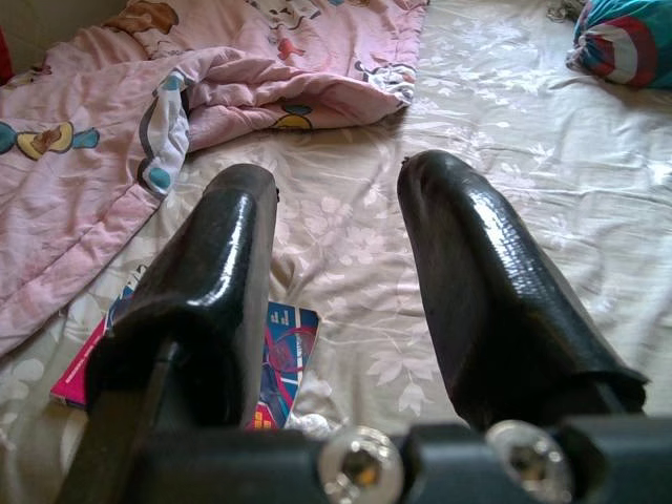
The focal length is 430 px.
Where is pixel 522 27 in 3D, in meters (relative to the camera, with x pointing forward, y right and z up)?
(1.030, 0.460, 0.538)

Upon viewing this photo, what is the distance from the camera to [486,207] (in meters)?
0.07

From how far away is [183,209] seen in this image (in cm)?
54.4

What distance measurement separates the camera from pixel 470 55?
3.001 ft

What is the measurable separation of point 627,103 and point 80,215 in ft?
3.14

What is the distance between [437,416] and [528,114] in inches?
23.94

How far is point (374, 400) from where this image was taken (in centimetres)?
40.4

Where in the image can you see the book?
[282,345]

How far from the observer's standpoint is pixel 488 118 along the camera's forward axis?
756 millimetres

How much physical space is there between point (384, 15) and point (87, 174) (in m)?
0.77

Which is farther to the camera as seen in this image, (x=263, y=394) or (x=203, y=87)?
(x=203, y=87)

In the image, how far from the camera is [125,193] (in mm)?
523

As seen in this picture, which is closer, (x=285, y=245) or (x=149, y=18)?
(x=285, y=245)

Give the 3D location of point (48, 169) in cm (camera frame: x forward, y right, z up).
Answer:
(51.6, -35.0, 9.5)

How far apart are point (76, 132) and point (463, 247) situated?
2.063ft

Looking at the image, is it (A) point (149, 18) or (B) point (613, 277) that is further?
(A) point (149, 18)

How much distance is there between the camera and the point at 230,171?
0.09 meters

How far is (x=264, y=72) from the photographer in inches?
26.42
